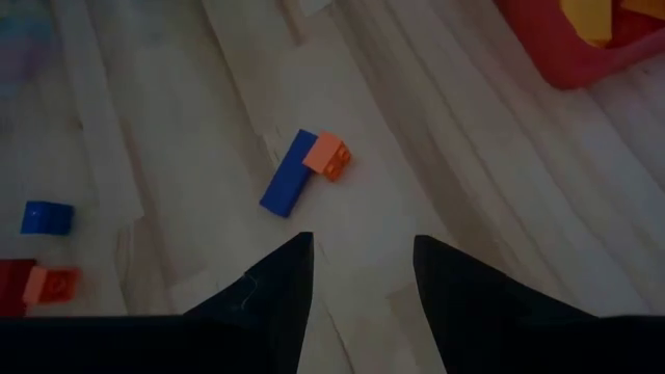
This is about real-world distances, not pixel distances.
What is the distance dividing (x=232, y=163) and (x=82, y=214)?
0.587 feet

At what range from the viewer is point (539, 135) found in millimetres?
259

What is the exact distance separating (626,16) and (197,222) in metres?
0.377

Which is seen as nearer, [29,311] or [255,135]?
[255,135]

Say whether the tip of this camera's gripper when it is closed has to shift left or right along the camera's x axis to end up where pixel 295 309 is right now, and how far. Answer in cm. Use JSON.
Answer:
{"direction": "left", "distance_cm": 2.0}

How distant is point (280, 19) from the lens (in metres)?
0.340

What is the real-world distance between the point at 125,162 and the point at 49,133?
0.400ft

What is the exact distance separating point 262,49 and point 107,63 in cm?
19.6

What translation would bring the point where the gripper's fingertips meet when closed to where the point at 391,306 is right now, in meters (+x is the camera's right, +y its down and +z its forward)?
(0.033, 0.072, 0.152)

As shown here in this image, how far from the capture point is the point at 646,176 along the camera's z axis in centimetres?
23.7

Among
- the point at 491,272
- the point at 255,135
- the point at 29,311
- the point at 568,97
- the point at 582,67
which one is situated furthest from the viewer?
the point at 29,311

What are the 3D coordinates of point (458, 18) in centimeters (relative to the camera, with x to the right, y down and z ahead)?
(10.8, -15.0, 29.4)

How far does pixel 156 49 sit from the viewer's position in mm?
373

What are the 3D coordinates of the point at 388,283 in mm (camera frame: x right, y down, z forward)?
(41, 73, 265)

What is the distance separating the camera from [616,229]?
0.234 meters

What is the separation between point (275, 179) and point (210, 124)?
10.4 centimetres

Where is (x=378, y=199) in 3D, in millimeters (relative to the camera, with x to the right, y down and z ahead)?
(36, 9, 280)

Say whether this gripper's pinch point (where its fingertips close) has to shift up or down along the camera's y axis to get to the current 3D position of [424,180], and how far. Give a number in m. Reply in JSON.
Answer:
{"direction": "up", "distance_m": 0.026}

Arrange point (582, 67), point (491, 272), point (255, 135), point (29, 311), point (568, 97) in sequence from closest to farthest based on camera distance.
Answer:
point (491, 272), point (582, 67), point (568, 97), point (255, 135), point (29, 311)

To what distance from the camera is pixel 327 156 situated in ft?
0.866

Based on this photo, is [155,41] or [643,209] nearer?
[643,209]

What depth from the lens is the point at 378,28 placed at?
1.020ft

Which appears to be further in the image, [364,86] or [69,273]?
[69,273]

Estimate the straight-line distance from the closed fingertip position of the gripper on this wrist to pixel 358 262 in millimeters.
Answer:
170

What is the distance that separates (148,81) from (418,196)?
1.025ft

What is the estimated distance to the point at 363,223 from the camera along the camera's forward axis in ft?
0.915

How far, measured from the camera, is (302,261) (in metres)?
0.086
